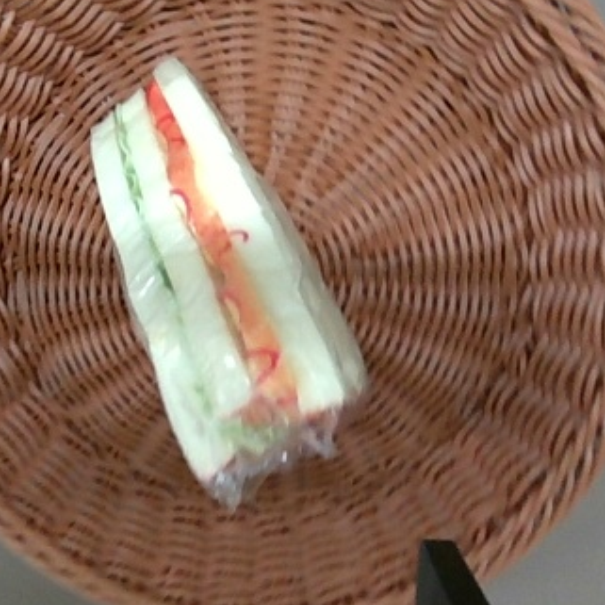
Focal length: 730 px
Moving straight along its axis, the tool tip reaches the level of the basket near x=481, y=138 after 14.3 cm.
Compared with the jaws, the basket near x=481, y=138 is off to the right.
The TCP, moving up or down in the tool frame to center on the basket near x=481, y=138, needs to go 10.1 cm up.
